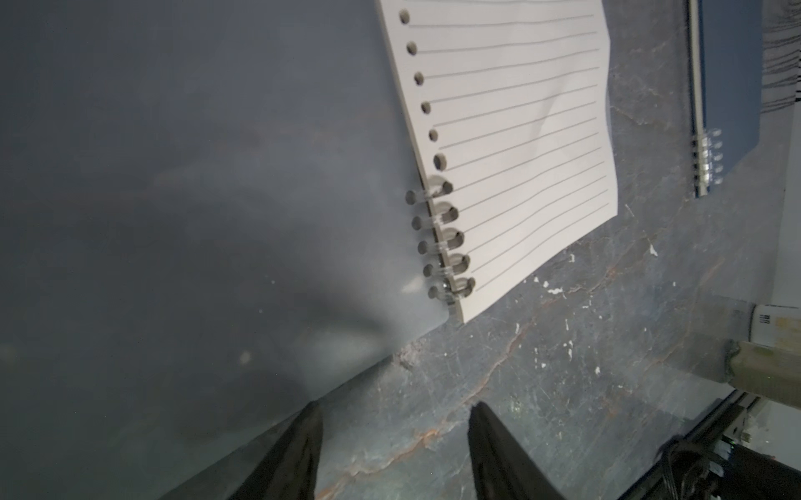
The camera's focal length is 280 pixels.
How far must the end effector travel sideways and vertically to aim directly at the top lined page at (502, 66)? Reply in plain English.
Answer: Roughly 1.9 inches right and 4.0 inches up.
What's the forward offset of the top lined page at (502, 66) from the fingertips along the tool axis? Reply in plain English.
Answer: 3.5 inches.
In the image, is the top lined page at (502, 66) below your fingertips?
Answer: No.
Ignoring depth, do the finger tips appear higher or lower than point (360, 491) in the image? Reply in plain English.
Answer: The finger tips are higher in the image.
